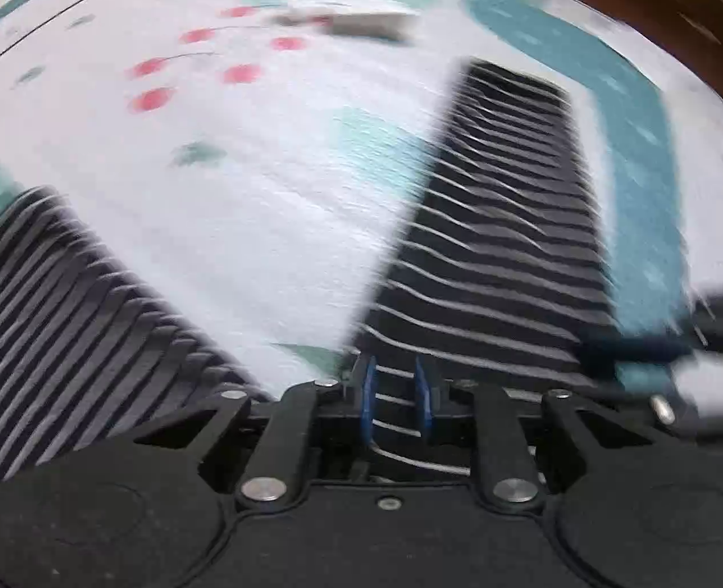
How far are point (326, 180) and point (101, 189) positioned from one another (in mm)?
129

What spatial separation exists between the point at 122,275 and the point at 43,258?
5.3 cm

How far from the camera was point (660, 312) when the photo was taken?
20.6 centimetres

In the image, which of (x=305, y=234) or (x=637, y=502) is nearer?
(x=637, y=502)

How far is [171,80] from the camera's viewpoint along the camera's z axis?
0.25 meters

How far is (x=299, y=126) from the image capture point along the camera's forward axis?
0.23m

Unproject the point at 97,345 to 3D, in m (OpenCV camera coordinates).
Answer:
(-0.115, 0.024, 0.156)

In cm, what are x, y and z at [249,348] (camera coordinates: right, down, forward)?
(-4.7, 2.3, 17.2)

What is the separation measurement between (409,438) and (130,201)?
180mm

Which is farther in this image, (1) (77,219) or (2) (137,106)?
(2) (137,106)

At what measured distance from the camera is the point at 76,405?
0.14m

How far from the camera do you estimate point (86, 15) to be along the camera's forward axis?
0.29 meters

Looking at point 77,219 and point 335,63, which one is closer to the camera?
point 77,219

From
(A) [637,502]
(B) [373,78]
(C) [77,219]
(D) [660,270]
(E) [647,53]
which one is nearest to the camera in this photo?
(A) [637,502]

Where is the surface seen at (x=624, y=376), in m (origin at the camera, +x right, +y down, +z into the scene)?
(0.133, 0.044, 0.183)

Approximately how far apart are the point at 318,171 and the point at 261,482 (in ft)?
0.60

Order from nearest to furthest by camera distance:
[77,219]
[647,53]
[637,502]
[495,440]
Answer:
[637,502] → [495,440] → [77,219] → [647,53]

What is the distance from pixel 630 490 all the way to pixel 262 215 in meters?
0.19

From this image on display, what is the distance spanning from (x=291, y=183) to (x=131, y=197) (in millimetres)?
89

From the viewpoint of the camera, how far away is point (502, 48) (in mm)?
318

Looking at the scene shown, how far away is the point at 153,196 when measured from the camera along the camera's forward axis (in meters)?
0.20

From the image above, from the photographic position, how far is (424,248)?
20.3 centimetres

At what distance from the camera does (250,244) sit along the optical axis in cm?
19.5
